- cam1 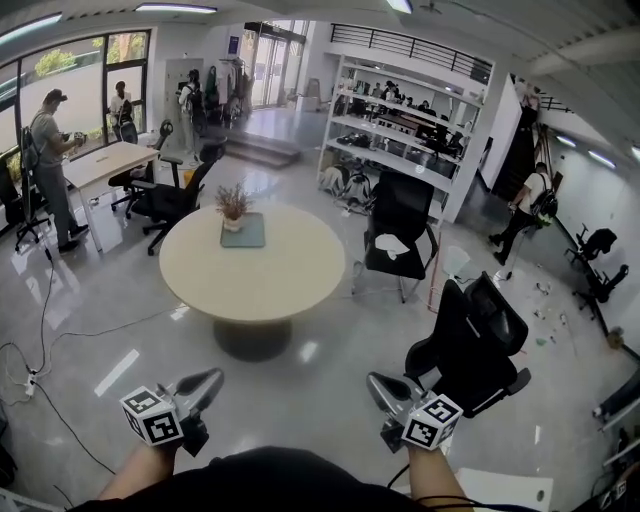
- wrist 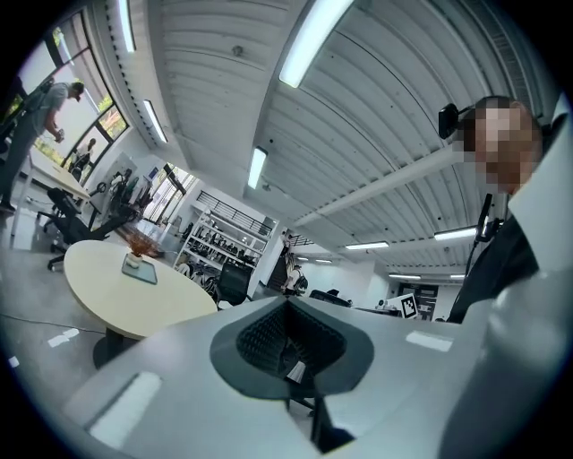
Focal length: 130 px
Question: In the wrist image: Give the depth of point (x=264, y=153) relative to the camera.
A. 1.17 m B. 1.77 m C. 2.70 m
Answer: B. 1.77 m

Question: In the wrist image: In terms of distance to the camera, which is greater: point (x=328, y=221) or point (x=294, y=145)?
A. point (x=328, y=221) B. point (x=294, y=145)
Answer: A. point (x=328, y=221)

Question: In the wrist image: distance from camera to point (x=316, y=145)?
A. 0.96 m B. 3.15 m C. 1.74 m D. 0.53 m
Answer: C. 1.74 m

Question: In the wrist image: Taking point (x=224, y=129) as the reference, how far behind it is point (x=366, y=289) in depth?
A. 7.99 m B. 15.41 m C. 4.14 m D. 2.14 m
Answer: D. 2.14 m

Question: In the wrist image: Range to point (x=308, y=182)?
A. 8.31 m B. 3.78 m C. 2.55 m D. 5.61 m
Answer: C. 2.55 m

